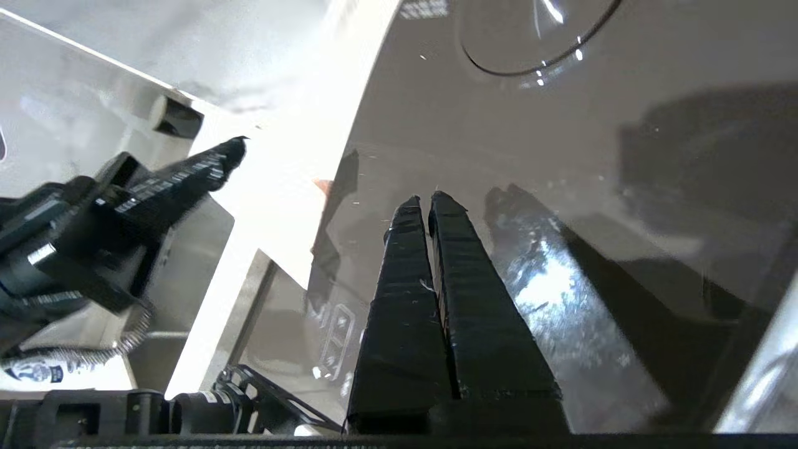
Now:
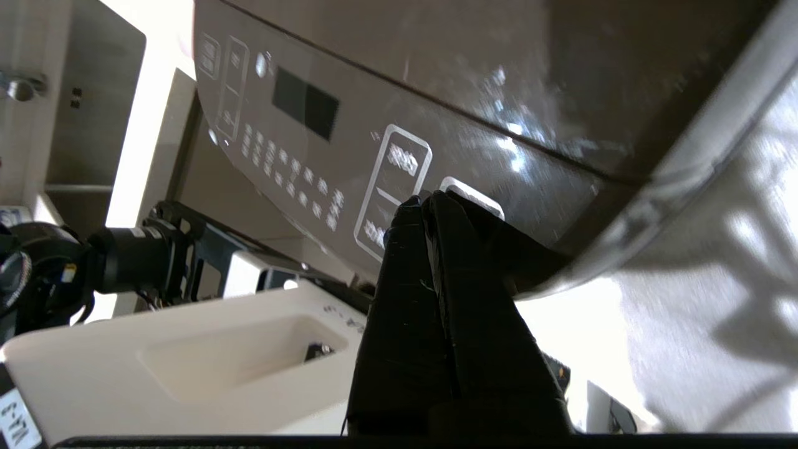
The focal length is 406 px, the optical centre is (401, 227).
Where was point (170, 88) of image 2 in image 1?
[252, 260]
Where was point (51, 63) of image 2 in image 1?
hidden
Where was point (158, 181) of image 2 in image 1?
[228, 342]
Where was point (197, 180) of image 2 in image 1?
[262, 341]
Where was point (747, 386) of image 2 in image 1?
out of view
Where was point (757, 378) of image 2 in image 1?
out of view
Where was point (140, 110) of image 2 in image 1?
[224, 279]
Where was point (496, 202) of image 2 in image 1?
out of view
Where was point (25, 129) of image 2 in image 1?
hidden
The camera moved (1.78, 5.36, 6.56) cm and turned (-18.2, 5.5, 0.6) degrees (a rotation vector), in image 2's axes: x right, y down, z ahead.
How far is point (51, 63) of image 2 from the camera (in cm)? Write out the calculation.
Same point in image 1: hidden, so can't triangulate
Estimated depth ≈ 93.4 cm
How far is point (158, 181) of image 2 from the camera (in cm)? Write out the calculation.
Same point in image 1: (228, 342)
Lens distortion: small
Corrected for the turn = (228, 342) rotated by (18.2, -5.5, -0.6) degrees = (188, 214)
Shift in y = 214 - 181 = 33 px
Pixels from centre = 214 - 227 = -13 px
Depth = (focal length · move down - pixels from centre · move ahead) / shift = (406 · 5.36 - (-13) · 6.56) / 33 = (2176.16 - (-85.28)) / 33 = 2261.44 / 33 = 68.5 cm
